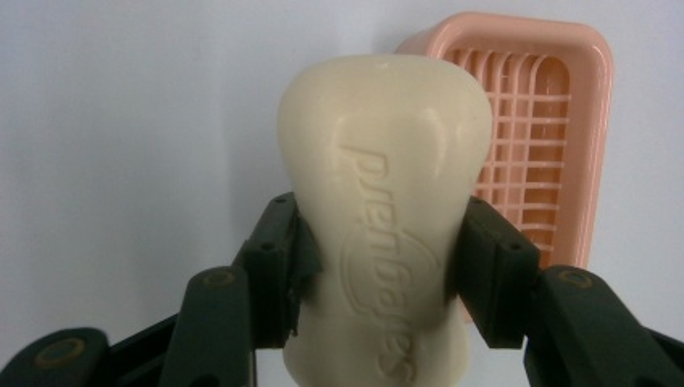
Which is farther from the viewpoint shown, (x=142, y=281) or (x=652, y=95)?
(x=652, y=95)

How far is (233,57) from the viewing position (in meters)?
0.137

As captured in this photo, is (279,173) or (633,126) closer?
(279,173)

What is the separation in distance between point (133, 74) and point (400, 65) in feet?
0.349

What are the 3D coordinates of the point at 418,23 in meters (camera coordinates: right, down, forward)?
(0.033, -0.074, 0.151)

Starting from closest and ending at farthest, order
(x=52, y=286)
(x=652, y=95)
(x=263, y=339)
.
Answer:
(x=263, y=339) → (x=52, y=286) → (x=652, y=95)

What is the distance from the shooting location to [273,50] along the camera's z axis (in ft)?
0.459

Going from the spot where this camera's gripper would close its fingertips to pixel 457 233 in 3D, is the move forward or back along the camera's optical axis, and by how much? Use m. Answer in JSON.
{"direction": "back", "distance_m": 0.029}

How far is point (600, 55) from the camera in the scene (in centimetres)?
13.5

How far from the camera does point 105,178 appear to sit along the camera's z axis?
135 mm

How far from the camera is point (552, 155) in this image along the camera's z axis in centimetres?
14.9

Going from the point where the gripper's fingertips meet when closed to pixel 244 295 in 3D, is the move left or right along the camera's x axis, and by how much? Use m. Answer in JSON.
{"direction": "left", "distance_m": 0.026}

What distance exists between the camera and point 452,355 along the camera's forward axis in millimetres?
85

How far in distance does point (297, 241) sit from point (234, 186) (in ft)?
0.245

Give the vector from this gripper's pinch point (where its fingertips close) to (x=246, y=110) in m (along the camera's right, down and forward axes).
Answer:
(-0.047, -0.040, 0.030)

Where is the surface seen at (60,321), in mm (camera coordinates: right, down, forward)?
(-114, 52, 141)

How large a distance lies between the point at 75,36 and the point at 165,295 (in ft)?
0.344

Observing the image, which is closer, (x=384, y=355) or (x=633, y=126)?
(x=384, y=355)

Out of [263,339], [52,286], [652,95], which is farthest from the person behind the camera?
[652,95]

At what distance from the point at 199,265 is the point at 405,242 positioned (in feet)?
0.348

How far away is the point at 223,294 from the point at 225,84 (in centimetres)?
10.0

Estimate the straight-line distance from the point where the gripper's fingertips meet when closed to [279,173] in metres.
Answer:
0.054

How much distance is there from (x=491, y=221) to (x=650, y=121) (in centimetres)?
17.9

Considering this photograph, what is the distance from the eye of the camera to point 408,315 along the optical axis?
0.079 m

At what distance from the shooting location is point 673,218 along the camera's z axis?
20.9 centimetres

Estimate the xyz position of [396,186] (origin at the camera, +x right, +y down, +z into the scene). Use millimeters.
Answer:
(12, -1, 75)

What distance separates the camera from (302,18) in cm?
14.0
